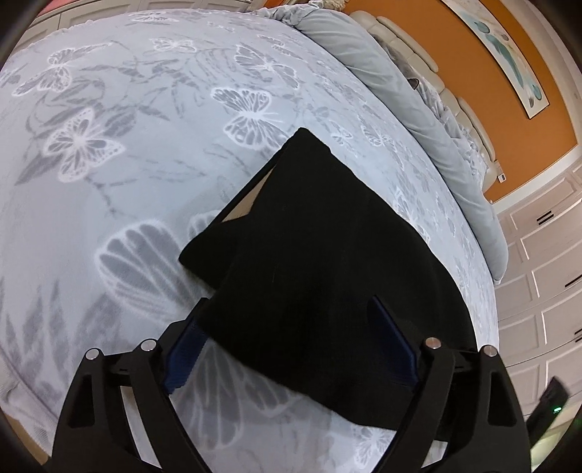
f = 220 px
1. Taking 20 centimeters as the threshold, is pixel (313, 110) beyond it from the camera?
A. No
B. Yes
B
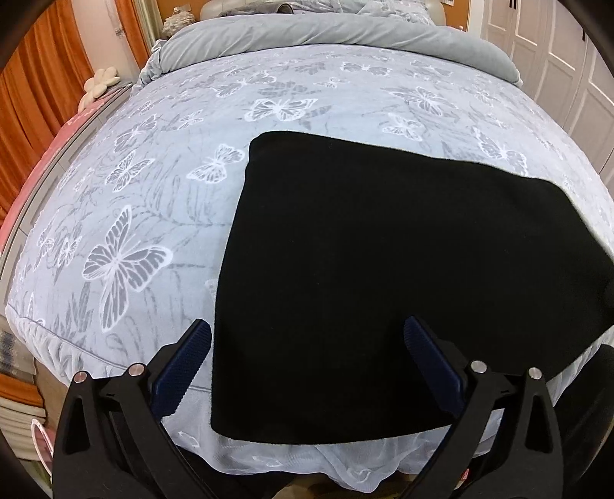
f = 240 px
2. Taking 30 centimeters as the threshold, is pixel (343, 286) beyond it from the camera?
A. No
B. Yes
A
